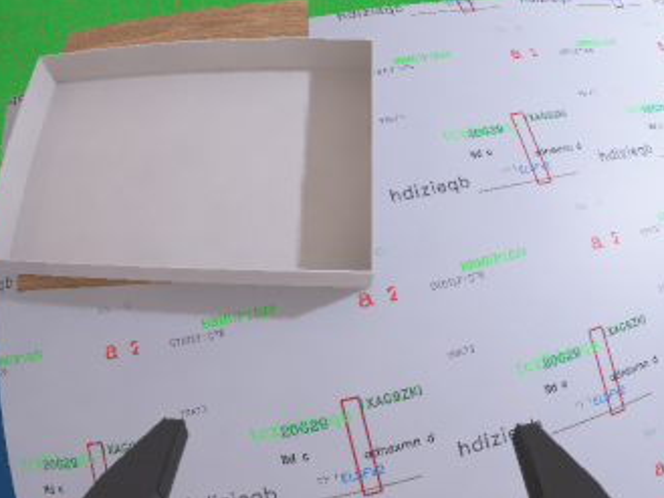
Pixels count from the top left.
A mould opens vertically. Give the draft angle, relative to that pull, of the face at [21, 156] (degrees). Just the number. 1
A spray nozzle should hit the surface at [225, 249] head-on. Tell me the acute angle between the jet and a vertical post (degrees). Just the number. 0
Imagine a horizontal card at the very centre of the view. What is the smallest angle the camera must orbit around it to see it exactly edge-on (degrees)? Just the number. 72
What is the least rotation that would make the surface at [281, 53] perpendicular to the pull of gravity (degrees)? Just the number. 90
